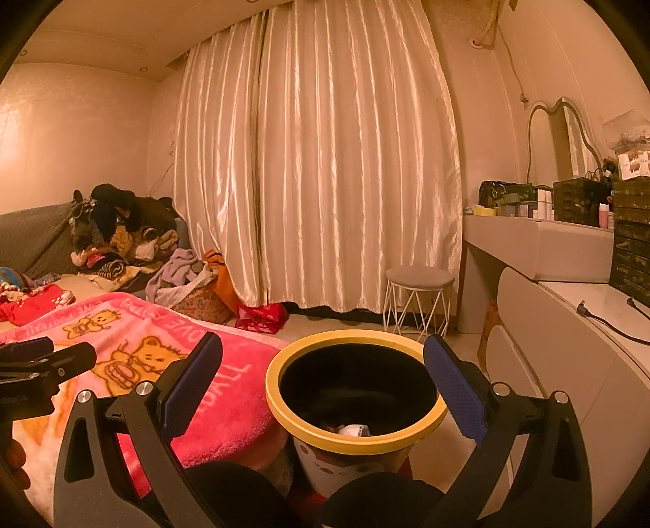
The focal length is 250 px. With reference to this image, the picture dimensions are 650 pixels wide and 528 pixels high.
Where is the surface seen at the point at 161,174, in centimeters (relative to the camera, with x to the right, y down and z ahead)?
(-163.1, -93.7, 199.1)

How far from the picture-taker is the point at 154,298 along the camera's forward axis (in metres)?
1.380

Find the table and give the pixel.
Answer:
(540, 238)

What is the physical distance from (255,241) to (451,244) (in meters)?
1.222

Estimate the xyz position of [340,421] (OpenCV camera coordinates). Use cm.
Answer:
(3.7, 33.4, 46.3)

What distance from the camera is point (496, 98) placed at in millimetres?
1011

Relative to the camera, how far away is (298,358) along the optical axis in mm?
397

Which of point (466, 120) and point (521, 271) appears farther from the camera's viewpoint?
point (466, 120)

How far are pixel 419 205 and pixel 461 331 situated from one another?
83.2 cm

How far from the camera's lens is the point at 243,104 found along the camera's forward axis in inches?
55.95

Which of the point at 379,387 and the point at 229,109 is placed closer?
the point at 379,387

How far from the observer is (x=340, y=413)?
1.502 feet

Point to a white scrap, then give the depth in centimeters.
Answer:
[354,431], 40.7 centimeters

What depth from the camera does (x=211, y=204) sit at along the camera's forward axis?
171.9cm

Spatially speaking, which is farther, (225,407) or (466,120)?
(466,120)

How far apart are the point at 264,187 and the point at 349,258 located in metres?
0.718

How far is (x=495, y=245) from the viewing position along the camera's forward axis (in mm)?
721

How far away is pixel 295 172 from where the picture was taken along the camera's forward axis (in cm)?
148.2

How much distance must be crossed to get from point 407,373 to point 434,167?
1.210 meters
